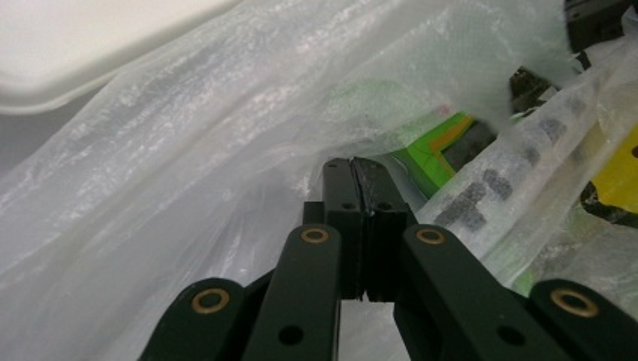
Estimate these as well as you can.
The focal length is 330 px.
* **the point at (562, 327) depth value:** 0.051 meters
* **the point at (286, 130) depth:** 0.112 meters
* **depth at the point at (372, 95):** 0.126 meters
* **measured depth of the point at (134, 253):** 0.093 meters
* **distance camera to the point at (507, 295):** 0.053 meters
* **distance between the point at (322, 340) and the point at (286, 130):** 0.077 meters
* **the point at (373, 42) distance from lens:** 0.134 meters
